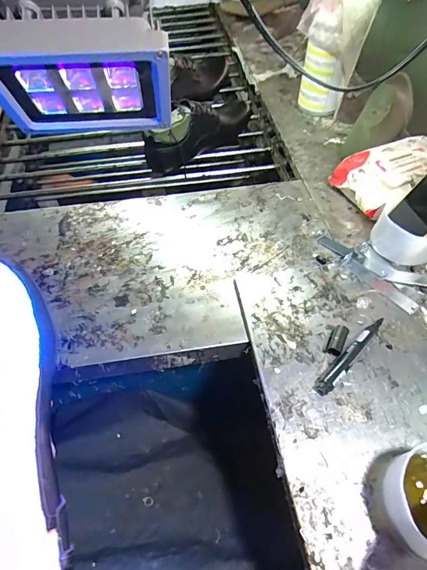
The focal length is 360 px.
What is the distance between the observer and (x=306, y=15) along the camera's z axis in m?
0.675

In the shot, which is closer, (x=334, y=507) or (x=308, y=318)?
(x=334, y=507)

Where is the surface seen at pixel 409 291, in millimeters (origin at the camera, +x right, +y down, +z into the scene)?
(259, 9, 486)

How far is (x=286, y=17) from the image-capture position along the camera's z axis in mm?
1139

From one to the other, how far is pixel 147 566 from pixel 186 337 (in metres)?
0.262

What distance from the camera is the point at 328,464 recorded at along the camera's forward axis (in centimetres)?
35.8

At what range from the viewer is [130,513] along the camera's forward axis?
465 mm

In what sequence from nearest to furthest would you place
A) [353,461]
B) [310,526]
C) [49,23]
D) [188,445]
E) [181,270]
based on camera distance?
1. [49,23]
2. [310,526]
3. [353,461]
4. [181,270]
5. [188,445]

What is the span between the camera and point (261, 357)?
0.428m

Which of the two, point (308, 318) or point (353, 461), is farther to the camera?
point (308, 318)

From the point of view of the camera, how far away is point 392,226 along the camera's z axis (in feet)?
1.622

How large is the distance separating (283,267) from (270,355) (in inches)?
5.66

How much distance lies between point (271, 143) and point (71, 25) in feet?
2.087

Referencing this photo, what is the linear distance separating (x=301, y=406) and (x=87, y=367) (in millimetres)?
255

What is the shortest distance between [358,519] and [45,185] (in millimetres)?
763

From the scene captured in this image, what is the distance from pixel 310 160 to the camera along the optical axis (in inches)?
26.78

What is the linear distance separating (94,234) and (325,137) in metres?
0.486

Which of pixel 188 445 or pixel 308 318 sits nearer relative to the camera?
pixel 308 318

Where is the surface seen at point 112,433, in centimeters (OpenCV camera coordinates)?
(-15.7, 23.0, 54.0)

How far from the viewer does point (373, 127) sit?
605mm

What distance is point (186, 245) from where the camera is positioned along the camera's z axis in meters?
0.541

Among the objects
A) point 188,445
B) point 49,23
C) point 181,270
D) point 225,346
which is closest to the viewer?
point 49,23

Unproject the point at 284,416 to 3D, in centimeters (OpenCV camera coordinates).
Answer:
(7.6, 14.3, 38.5)
